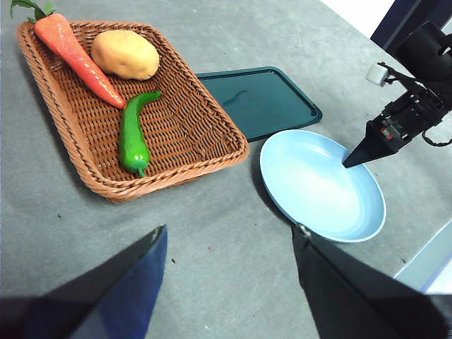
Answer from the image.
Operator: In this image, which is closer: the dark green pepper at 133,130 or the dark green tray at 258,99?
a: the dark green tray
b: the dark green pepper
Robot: b
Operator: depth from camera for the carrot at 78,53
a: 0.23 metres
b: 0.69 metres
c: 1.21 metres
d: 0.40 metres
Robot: d
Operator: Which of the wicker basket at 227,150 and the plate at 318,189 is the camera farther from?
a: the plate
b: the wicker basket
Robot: a
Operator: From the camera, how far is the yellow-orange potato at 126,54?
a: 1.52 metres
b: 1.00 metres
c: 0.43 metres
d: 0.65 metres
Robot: c
